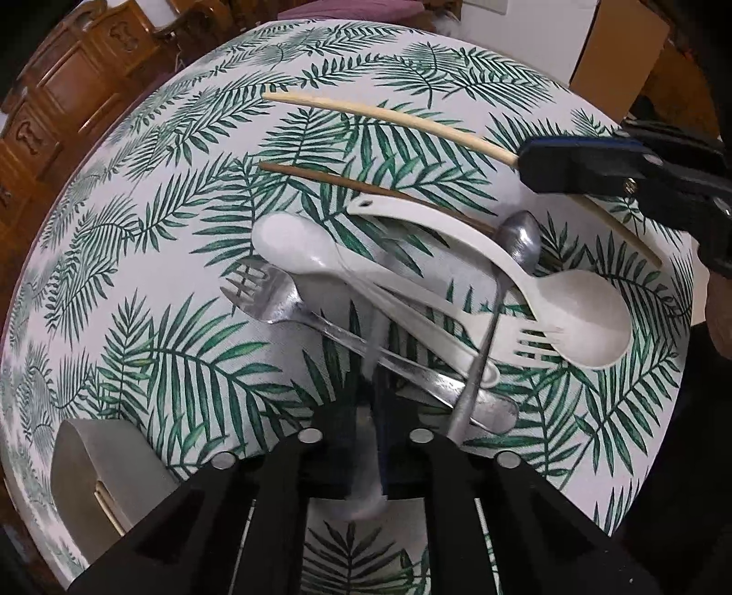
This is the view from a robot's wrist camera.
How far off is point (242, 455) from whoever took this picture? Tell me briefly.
12.4 centimetres.
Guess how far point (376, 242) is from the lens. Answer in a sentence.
That's 15.0 centimetres.
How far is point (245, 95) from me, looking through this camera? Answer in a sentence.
It's 21.2 centimetres away.
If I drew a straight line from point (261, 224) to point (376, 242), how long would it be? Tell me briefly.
Around 6.3 centimetres, point to point.
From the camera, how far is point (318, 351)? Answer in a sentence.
I'd say 13.6 centimetres.
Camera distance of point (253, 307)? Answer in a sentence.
It's about 13.4 centimetres away.
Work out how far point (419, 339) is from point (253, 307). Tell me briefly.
8.3 centimetres
